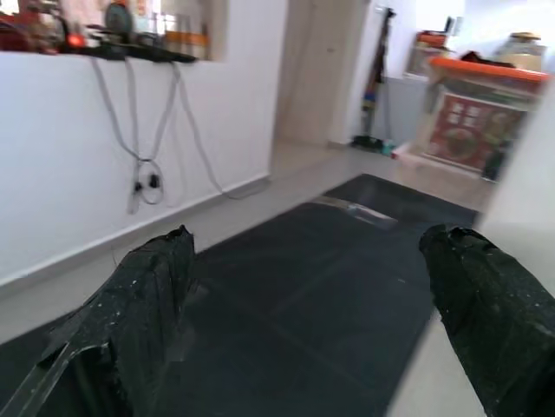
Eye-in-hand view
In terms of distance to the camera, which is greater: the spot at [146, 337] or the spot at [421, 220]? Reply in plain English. Ranking the spot at [146, 337] and the spot at [421, 220] by depth, the farther comes out as the spot at [421, 220].
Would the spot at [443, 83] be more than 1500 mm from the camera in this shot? no
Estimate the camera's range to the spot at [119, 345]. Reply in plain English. The camera is separated from the spot at [119, 345] by 61 mm.
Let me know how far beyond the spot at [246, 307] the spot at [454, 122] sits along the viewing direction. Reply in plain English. The depth gap between the spot at [246, 307] and the farther spot at [454, 122] is 612 mm.
